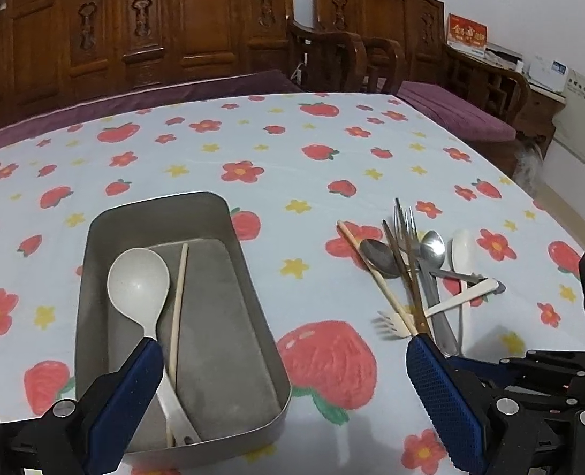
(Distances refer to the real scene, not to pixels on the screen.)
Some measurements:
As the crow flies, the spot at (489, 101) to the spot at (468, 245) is 1253 mm.
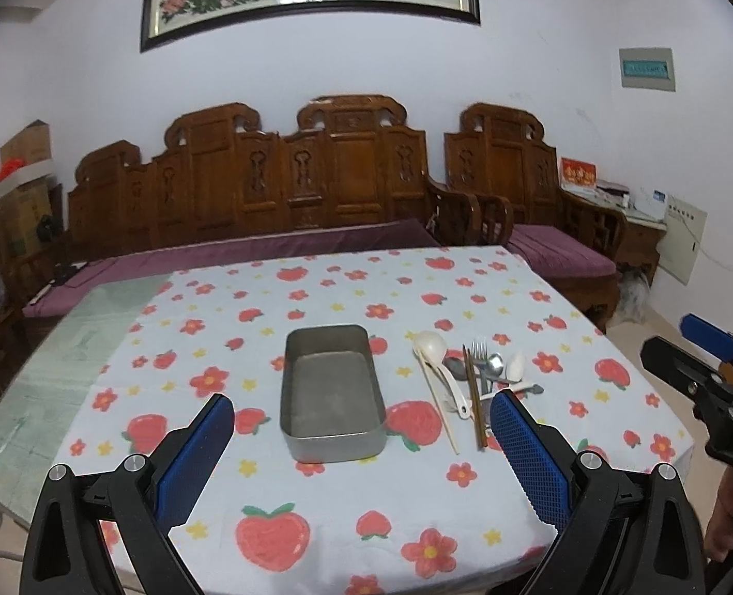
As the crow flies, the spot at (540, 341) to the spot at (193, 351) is 644 mm.
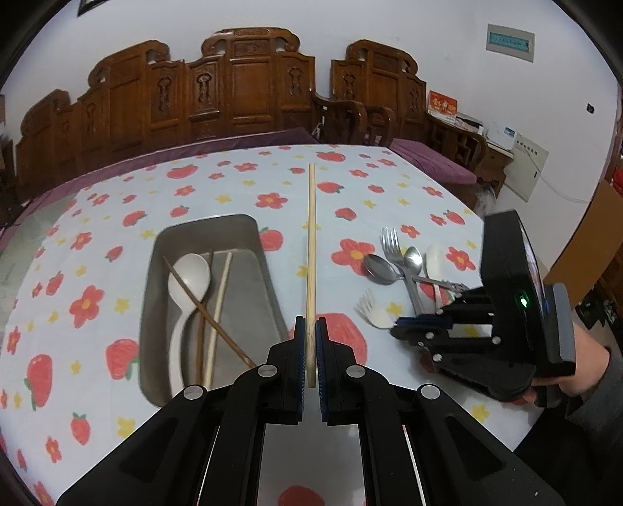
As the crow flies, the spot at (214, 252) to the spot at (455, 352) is 290 mm.
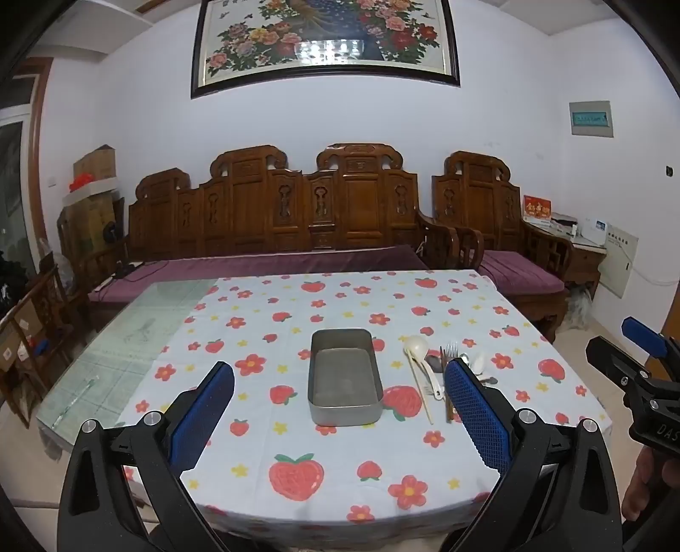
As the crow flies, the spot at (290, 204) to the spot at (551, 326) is 1733 mm.
